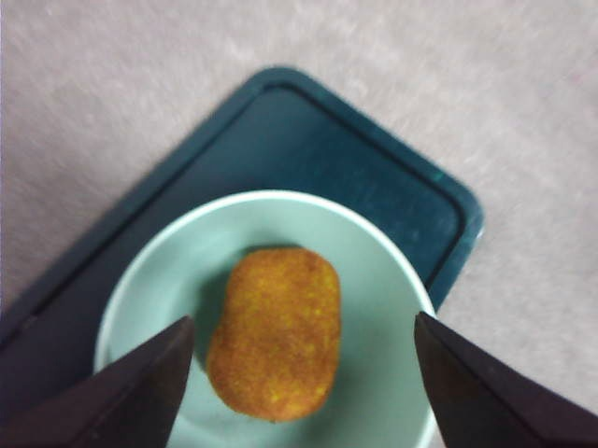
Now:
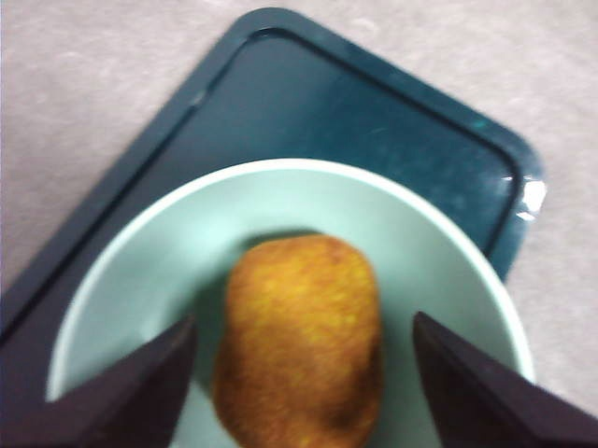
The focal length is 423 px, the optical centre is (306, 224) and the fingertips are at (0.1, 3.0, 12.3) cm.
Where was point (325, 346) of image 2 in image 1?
[297, 329]
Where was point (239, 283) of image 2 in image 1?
[238, 278]
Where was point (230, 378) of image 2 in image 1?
[224, 348]
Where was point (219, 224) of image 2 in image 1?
[226, 235]
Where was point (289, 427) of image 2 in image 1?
[264, 387]
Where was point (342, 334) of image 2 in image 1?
[310, 322]
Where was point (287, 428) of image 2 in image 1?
[263, 387]
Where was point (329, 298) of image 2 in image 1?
[303, 295]
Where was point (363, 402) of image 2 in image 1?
[321, 373]
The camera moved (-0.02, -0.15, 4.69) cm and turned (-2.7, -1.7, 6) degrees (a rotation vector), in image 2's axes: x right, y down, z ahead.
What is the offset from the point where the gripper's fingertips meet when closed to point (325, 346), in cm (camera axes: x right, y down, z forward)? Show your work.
Same point in image 1: (297, 329)
Lens distortion: small
Corrected for the turn = (297, 329) rotated by (2.7, 1.7, -6) degrees = (319, 308)
Disparity in y = 308 - 346 = -38 px
Pixels from centre = 308 - 224 = 84 px
Depth = (focal length * move down - pixels from centre * move ahead) / disparity = (423 * (-0.15) - 84 * 4.69) / (-38) = (-63.45 - 393.96) / (-38) = -457.41 / (-38) = 12.0 cm
Right of the camera = (x - centre x) * depth / focal length = (325 - 306) * 12.0 / 423 = 0.5 cm
Down from the camera = (y - centre y) * depth / focal length = (346 - 224) * 12.0 / 423 = 3.5 cm
From the fingertips = (right, down, depth) - fingertips = (0.5, 3.5, 12.0) - (0.1, 3.0, 12.3) = (0.4, 0.5, -0.3) cm
Is that point where the fingertips would close? yes
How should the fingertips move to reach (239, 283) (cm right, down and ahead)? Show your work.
Same point in image 1: (238, 278)
Lens distortion: small
Corrected for the turn = (238, 278) rotated by (2.7, 1.7, -6) degrees = (256, 264)
Disparity in y = 264 - 283 = -19 px
Pixels from centre = 264 - 224 = 40 px
Depth = (focal length * move down - pixels from centre * move ahead) / disparity = (423 * (-0.15) - 40 * 4.69) / (-19) = (-63.45 - 187.6) / (-19) = -251.05 / (-19) = 13.2 cm
Right of the camera = (x - centre x) * depth / focal length = (239 - 306) * 13.2 / 423 = -2.1 cm
Down from the camera = (y - centre y) * depth / focal length = (283 - 224) * 13.2 / 423 = 1.8 cm
From the fingertips = (right, down, depth) - fingertips = (-2.1, 1.8, 13.2) - (0.1, 3.0, 12.3) = (-2.2, -1.2, 0.9) cm
Is that point where the fingertips would close? maybe
